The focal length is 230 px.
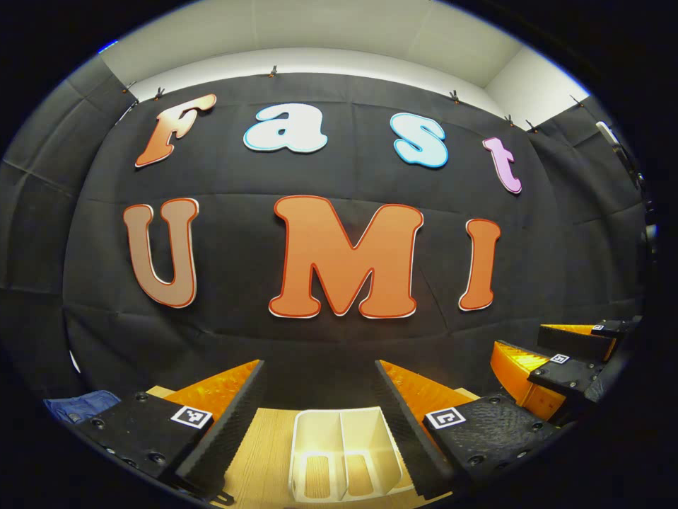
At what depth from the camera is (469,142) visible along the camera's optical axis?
558 millimetres

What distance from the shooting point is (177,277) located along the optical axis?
431 millimetres

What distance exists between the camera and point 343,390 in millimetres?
530

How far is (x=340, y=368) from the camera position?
0.523m

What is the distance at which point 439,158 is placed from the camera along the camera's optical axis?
1.755 feet

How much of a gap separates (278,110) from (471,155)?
0.579 m

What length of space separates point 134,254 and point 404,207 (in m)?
0.720

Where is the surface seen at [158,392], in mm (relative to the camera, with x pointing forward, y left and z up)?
(423, 575, -519)

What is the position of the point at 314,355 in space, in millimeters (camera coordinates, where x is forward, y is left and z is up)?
(512, 55, -284)

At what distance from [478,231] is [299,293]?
49.6 cm

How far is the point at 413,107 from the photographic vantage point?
541mm

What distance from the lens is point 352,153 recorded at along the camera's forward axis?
1.641ft

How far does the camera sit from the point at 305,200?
18.71 inches

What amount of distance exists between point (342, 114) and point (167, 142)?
51.2 cm

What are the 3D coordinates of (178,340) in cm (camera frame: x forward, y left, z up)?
(46.3, 43.4, -27.0)

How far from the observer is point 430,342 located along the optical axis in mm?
502

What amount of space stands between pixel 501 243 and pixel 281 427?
34.16 inches

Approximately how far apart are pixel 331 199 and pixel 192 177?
0.357 metres
